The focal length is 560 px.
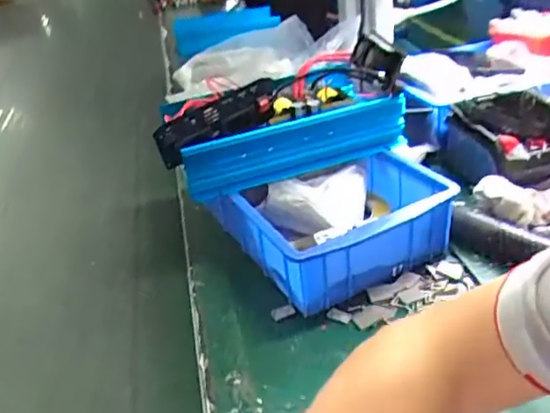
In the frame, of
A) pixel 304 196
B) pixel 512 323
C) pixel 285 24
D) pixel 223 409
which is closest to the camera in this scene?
pixel 512 323

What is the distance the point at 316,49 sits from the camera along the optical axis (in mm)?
909

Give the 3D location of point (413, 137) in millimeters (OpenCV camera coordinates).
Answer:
(194, -96, 783)

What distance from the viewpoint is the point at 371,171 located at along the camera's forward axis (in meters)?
0.667

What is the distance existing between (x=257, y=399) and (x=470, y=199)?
0.355m

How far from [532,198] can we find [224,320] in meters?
0.359

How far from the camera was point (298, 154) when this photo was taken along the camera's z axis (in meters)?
0.631

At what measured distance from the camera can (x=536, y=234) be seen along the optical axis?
56.4 cm

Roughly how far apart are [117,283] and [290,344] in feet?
0.792

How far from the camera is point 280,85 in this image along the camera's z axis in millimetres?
694

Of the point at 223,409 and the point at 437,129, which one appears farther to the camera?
the point at 437,129

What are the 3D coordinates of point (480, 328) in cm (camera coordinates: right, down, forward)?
(10.1, 6.0, 27.5)

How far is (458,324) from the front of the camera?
10.97 inches

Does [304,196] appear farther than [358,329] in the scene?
Yes

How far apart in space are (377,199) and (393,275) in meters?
0.120

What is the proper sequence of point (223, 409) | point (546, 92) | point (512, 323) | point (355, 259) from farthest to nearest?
point (546, 92) > point (355, 259) > point (223, 409) > point (512, 323)

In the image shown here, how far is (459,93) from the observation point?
742 millimetres

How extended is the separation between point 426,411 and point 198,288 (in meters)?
0.367

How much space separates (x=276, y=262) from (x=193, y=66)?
2.187 ft

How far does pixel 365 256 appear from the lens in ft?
1.771

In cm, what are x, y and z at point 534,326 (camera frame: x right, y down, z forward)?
(11.5, 5.3, 24.8)

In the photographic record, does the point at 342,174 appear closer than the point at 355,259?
No

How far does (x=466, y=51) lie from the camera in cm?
86.7
